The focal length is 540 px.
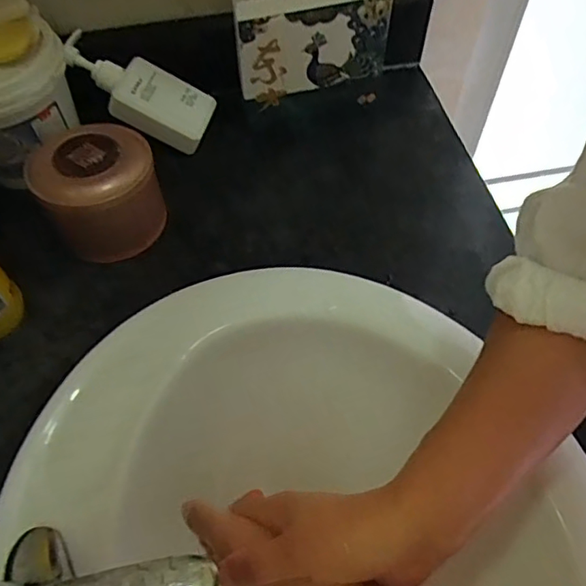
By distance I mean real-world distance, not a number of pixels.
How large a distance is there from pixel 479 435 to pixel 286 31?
38.6 cm

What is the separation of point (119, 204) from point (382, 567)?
0.322 metres

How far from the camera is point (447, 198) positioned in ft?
1.703

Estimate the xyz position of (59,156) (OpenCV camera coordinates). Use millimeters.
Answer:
(-193, -113, 442)

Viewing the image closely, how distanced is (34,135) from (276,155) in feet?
0.755

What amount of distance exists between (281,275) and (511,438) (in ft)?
0.756

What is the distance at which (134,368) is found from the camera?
16.17 inches

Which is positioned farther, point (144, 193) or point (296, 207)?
point (296, 207)

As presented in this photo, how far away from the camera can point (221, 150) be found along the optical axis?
0.560 m

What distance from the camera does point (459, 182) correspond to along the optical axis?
20.77 inches

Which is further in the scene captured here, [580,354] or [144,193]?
[144,193]

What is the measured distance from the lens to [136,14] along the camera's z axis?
56.3cm

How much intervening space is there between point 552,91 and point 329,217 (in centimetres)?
56.6

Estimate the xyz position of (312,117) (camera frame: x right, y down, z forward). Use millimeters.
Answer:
(20, -184, 573)

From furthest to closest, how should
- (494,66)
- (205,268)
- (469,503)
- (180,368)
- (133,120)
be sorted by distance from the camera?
(494,66) > (133,120) > (205,268) > (180,368) > (469,503)

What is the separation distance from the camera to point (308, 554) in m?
0.289

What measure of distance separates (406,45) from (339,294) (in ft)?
1.070

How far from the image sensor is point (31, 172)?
1.426ft

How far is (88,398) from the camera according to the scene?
1.288 feet

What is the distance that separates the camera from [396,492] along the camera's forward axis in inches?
11.45

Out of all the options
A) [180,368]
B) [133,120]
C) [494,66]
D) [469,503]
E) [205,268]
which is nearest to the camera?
[469,503]

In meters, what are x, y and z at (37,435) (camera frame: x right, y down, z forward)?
(-0.183, 0.102, 0.378)

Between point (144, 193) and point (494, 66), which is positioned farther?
point (494, 66)
